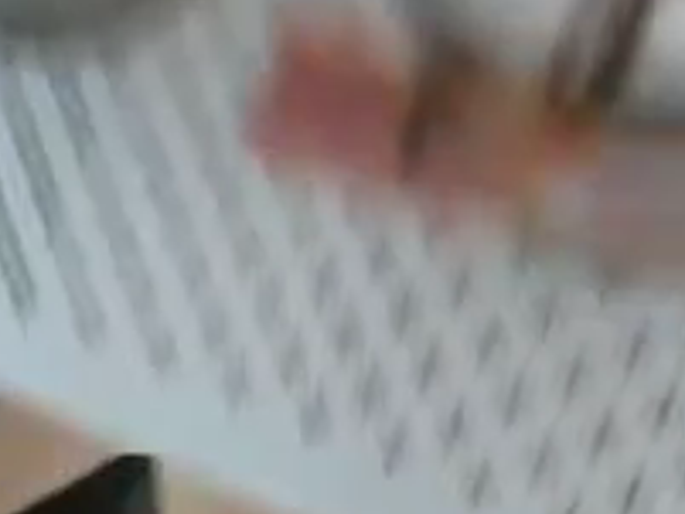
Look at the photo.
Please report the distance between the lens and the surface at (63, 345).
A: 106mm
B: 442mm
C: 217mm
C: 217mm
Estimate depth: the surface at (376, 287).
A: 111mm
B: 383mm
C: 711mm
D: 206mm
D: 206mm
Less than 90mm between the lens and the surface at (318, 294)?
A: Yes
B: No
B: No
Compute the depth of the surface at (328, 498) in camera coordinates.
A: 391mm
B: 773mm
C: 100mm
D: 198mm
D: 198mm
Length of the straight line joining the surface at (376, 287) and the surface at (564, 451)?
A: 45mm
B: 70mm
A: 45mm
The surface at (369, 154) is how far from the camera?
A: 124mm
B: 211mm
B: 211mm
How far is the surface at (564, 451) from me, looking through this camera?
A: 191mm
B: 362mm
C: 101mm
A: 191mm
